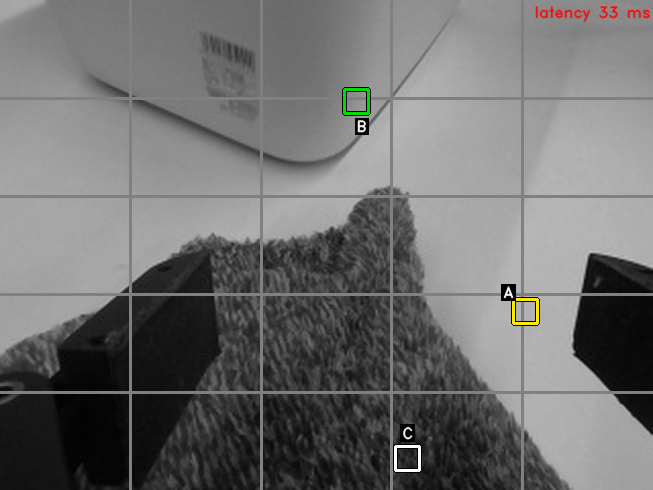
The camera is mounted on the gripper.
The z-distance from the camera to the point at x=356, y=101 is 20.5 centimeters.
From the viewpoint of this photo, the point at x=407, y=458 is 11.1 centimeters away.
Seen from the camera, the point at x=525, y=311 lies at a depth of 18.5 centimeters.
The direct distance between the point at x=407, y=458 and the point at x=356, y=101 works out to 15.4 centimeters.
